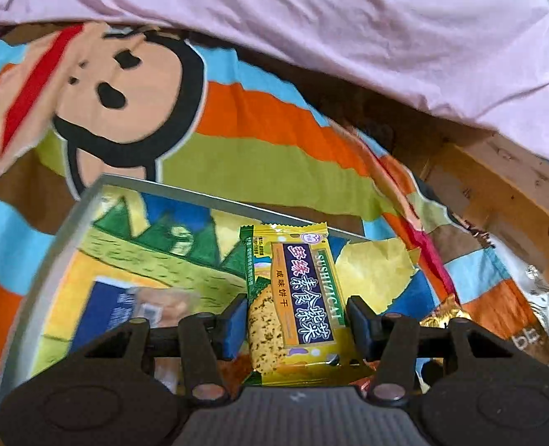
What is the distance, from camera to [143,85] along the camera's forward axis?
0.33 meters

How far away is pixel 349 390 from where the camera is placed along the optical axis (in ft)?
0.19

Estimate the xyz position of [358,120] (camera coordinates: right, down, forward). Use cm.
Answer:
(18.3, -22.9, 64.3)

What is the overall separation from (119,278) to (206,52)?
33.9 cm

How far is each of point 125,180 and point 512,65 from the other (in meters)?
0.67

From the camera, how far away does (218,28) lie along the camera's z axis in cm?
40.1

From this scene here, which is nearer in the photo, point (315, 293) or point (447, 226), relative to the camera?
point (315, 293)

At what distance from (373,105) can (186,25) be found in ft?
1.73

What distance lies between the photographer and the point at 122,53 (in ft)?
1.08

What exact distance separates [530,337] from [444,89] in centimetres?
42.7

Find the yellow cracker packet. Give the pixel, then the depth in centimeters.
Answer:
(293, 297), 14.6 centimeters

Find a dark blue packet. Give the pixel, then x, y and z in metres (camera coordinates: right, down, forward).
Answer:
[106, 309], at (-0.129, 0.065, 0.203)

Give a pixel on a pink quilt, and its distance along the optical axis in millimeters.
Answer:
(338, 14), 399 millimeters

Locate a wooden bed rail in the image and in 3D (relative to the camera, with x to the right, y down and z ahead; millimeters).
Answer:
[546, 222], at (408, -3, 330)

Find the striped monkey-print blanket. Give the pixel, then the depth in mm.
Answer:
[255,114], 378 mm

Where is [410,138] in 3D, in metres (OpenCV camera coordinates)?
(0.304, -0.193, 0.628)

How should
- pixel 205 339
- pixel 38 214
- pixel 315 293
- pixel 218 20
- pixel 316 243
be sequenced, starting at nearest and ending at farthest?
pixel 205 339 → pixel 315 293 → pixel 316 243 → pixel 38 214 → pixel 218 20

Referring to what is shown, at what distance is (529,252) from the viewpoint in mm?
357

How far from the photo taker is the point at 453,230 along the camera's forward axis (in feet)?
1.31

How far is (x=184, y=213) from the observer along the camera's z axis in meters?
0.30

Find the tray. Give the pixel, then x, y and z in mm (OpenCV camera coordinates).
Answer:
[180, 194], at (-92, -28, 294)

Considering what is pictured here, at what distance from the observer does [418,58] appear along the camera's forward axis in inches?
16.85

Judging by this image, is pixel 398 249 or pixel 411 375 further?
pixel 398 249
